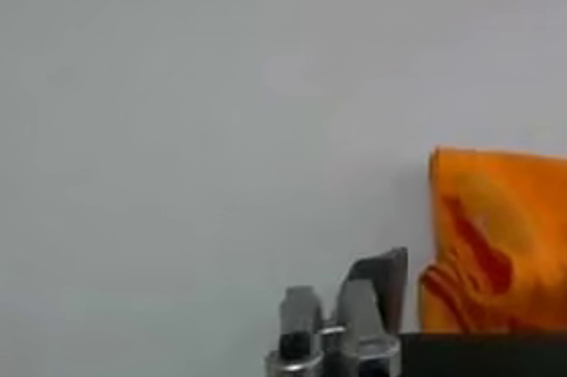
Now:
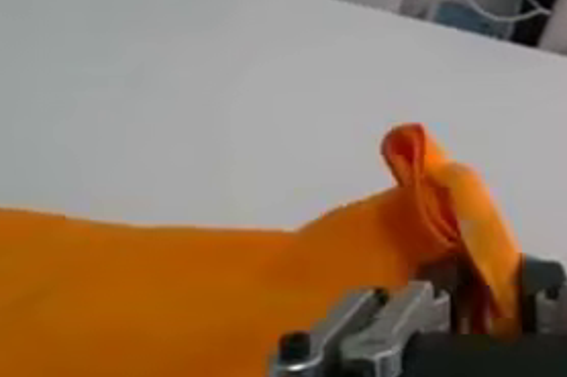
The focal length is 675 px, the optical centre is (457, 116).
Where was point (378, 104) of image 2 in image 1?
out of view
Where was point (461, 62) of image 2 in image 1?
out of view
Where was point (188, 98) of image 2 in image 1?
out of view
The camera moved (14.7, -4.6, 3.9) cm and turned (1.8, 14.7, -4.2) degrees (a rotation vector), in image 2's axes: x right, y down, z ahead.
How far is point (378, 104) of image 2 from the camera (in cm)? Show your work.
Match in image 1: out of view, so can't triangulate
Depth by eye ≈ 49.4 cm
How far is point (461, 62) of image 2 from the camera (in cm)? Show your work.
Match in image 1: out of view, so can't triangulate
Depth by eye ≈ 60.5 cm
